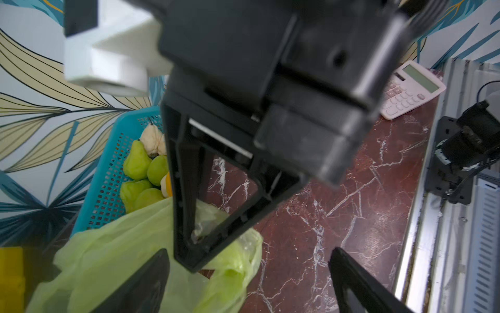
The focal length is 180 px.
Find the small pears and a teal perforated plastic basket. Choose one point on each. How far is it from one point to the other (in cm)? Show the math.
Small pears: at (141, 162), depth ≈ 44.0 cm
Teal perforated plastic basket: at (108, 176), depth ≈ 41.9 cm
Difference in the image plane ≈ 7.2 cm
Depth difference = 44.0 - 41.9 = 2.1 cm
Distance = √(difference in the image plane² + depth difference²) = √(7.2² + 2.1²) = 7.5 cm
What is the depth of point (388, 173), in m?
0.404
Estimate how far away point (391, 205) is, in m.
0.375
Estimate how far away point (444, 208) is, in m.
0.356
